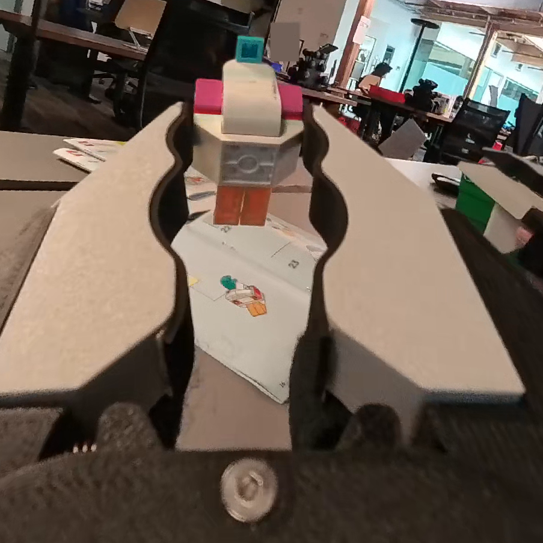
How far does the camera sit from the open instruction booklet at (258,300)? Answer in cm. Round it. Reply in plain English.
Somewhere near 34cm.
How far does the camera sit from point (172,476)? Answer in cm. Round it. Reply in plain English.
Somewhere near 6cm.
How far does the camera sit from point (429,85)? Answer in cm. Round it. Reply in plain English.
Somewhere near 445cm.
